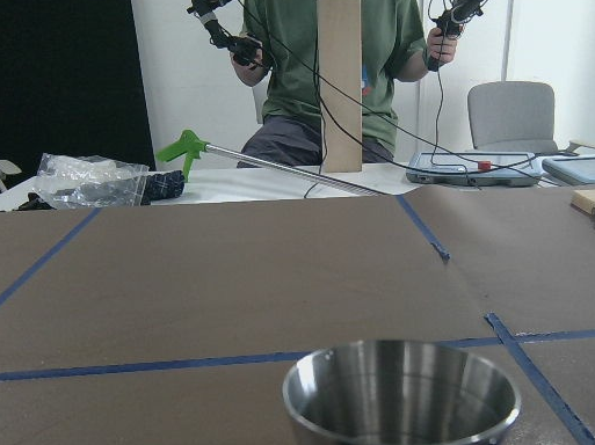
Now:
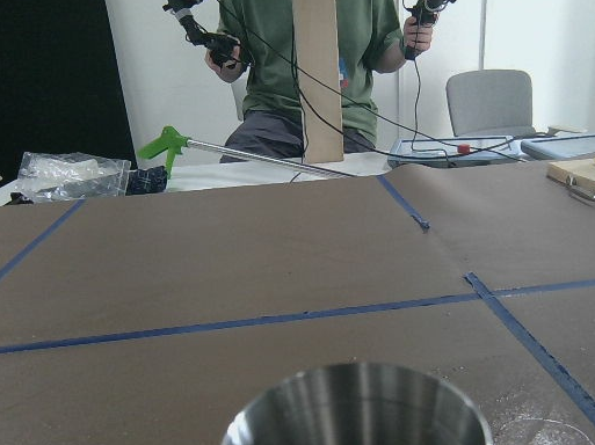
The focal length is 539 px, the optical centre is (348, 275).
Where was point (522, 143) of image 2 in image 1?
[544, 161]
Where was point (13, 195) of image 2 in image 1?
[30, 195]
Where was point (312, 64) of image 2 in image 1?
[334, 72]
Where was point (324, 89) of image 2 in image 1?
[344, 99]
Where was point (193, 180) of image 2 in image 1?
[210, 185]
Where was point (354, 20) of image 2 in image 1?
[378, 28]
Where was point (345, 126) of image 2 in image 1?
[364, 135]
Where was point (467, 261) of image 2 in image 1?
[489, 299]
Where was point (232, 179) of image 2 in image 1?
[248, 185]
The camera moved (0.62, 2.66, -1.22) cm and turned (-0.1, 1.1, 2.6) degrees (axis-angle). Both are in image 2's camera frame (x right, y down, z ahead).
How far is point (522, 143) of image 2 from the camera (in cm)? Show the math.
Same point in image 1: (544, 161)
Lens distortion: small
With the camera's turn undone = (544, 161) rotated by (0.1, -1.1, -2.6) degrees = (527, 152)
Shift in y = 152 - 143 = 9 px, too small to triangulate
Estimated depth ≈ 131.5 cm
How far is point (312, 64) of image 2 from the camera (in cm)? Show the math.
Same point in image 1: (334, 72)
Lens distortion: small
With the camera's turn undone = (334, 72) rotated by (0.1, -1.1, -2.6) degrees = (314, 72)
Shift in y = 72 - 64 = 8 px, too small to triangulate
Estimated depth ≈ 125.8 cm
